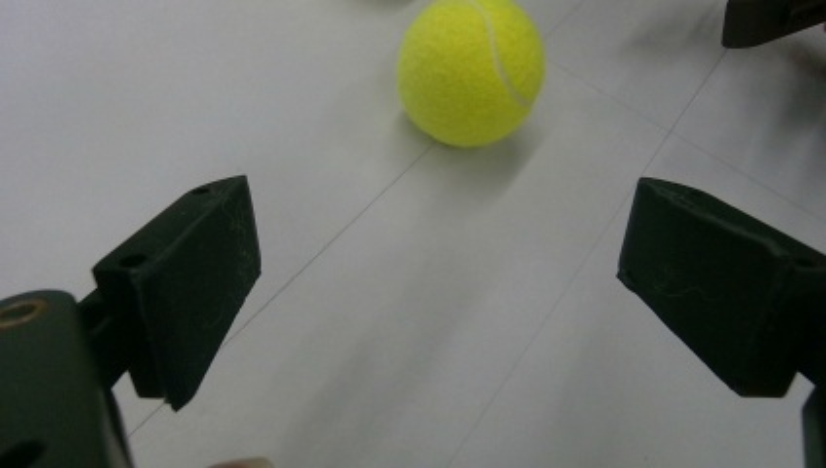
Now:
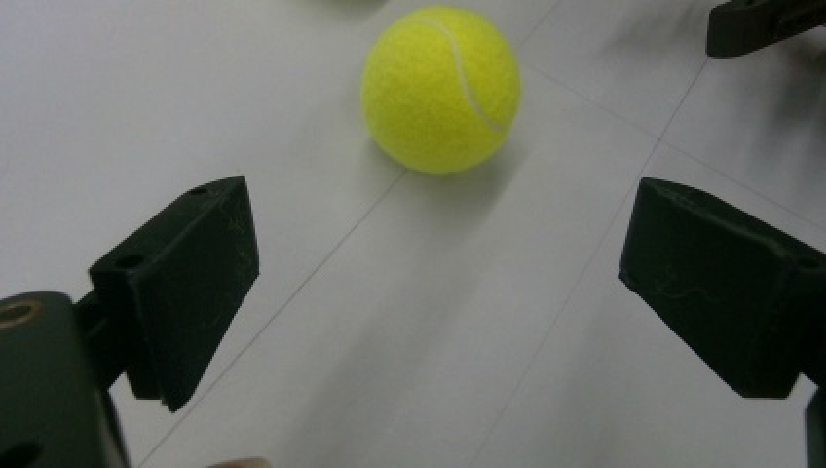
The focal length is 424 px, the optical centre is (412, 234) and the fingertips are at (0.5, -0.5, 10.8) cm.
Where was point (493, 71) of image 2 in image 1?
[522, 47]
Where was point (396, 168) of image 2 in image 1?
[424, 141]
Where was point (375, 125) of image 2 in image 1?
[409, 96]
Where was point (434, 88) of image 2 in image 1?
[467, 59]
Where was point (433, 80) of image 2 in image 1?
[467, 52]
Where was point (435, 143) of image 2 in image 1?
[465, 111]
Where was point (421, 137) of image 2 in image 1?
[453, 105]
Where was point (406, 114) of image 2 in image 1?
[440, 82]
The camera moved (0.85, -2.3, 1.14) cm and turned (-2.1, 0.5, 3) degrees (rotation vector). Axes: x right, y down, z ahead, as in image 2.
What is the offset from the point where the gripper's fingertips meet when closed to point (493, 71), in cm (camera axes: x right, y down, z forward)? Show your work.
Match in image 1: (522, 47)
Lens distortion: small
Corrected for the turn = (522, 47) rotated by (2.1, -0.5, -3) degrees = (509, 23)
Shift in y = 23 - 71 = -48 px
Pixels from centre = 23 - 234 = -211 px
Depth = (focal length * move down - pixels from centre * move ahead) / shift = (424 * (-2.3) - (-211) * 1.14) / (-48) = (-975.2 - (-240.54)) / (-48) = -734.66 / (-48) = 15.3 cm
Right of the camera = (x - centre x) * depth / focal length = (493 - 412) * 15.3 / 424 = 2.9 cm
Down from the camera = (y - centre y) * depth / focal length = (71 - 234) * 15.3 / 424 = -5.9 cm
From the fingertips = (right, down, depth) - fingertips = (2.9, -5.9, 15.3) - (0.5, -0.5, 10.8) = (2.4, -5.4, 4.5) cm
If I closed now, would that point be between the fingertips? no
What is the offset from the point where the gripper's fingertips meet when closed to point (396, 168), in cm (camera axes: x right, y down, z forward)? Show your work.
Match in image 1: (424, 141)
Lens distortion: small
Corrected for the turn = (424, 141) rotated by (2.1, -0.5, -3) degrees = (415, 124)
Shift in y = 124 - 168 = -44 px
Pixels from centre = 124 - 234 = -110 px
Depth = (focal length * move down - pixels from centre * move ahead) / shift = (424 * (-2.3) - (-110) * 1.14) / (-44) = (-975.2 - (-125.4)) / (-44) = -849.8 / (-44) = 19.3 cm
Right of the camera = (x - centre x) * depth / focal length = (396 - 412) * 19.3 / 424 = -0.7 cm
Down from the camera = (y - centre y) * depth / focal length = (168 - 234) * 19.3 / 424 = -3.0 cm
From the fingertips = (right, down, depth) - fingertips = (-0.7, -3.0, 19.3) - (0.5, -0.5, 10.8) = (-1.2, -2.5, 8.5) cm
If I closed now, would that point be between the fingertips? no
